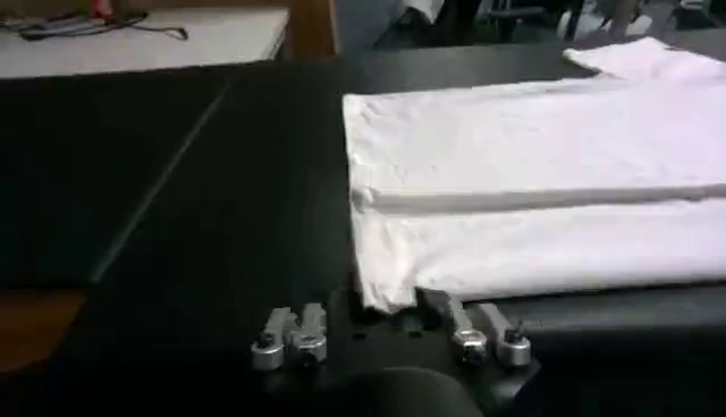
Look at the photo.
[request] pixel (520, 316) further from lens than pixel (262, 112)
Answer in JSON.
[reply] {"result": false}
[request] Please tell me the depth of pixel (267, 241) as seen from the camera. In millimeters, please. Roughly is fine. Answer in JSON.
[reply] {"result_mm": 323}
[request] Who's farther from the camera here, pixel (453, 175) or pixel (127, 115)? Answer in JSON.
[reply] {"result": "pixel (127, 115)"}
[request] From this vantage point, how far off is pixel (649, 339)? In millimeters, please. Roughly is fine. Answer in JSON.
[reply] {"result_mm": 231}
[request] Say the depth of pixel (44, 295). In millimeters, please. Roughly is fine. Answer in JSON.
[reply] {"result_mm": 295}
